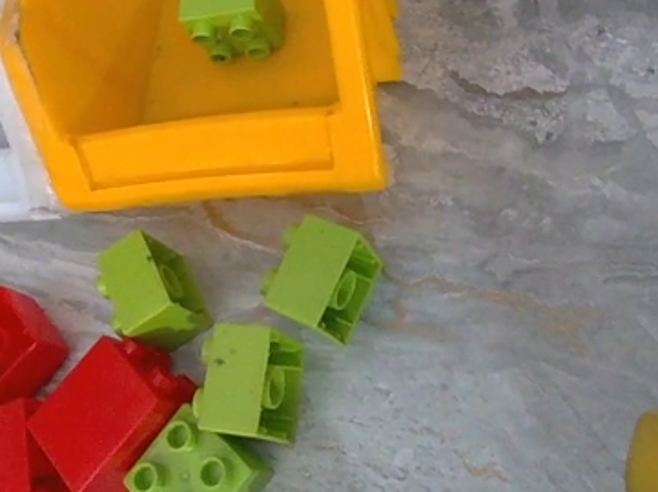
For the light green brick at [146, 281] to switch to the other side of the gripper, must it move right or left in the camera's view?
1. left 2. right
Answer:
2. right
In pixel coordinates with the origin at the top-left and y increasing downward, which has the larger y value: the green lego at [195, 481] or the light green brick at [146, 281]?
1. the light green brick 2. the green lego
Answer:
2. the green lego
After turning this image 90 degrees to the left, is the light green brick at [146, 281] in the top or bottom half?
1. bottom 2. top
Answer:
1. bottom
